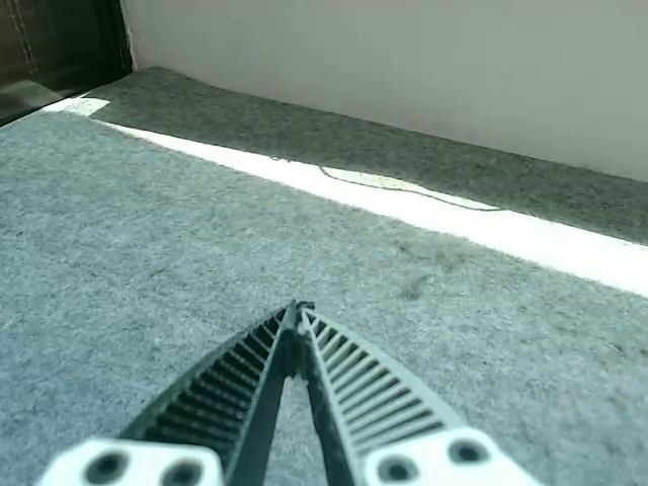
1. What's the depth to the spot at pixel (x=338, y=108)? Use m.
0.490 m, roughly.
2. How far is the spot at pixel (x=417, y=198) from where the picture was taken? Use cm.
It's 37.2 cm away.
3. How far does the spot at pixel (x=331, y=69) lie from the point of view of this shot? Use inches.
That's 18.5 in.
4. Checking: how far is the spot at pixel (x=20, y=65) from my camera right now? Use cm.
Approximately 51.9 cm.
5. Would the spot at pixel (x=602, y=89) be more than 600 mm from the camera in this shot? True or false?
false
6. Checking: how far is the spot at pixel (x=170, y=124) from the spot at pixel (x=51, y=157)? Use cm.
11.2 cm or so.
